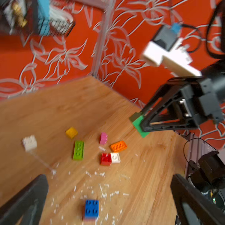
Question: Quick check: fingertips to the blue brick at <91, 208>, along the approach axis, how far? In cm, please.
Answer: 10.8

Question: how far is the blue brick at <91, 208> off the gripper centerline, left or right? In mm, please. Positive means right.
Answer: -40

